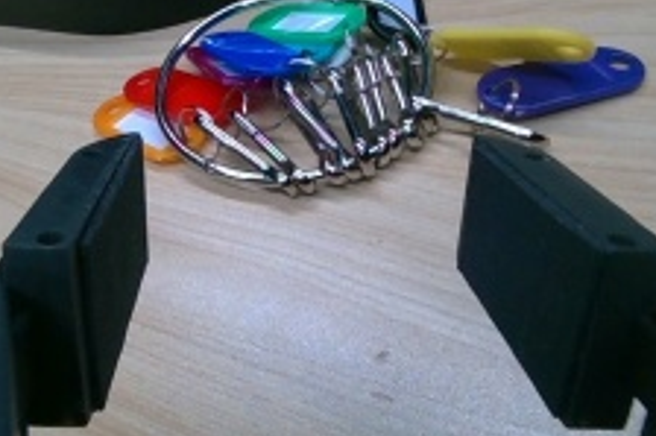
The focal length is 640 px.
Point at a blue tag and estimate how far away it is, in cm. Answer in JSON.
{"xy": [528, 89], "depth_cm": 17.9}
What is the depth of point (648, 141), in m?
0.165
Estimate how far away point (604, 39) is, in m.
0.197
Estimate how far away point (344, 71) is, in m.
0.193
